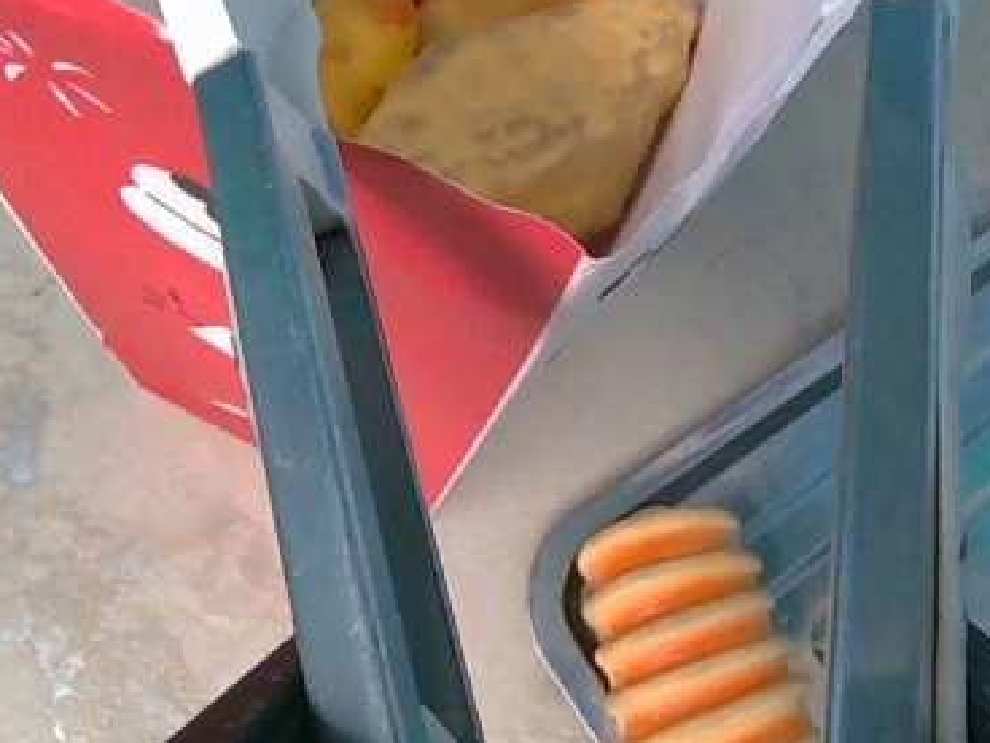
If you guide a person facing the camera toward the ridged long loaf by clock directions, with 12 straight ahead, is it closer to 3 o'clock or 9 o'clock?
9 o'clock
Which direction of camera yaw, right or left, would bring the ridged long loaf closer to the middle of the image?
right
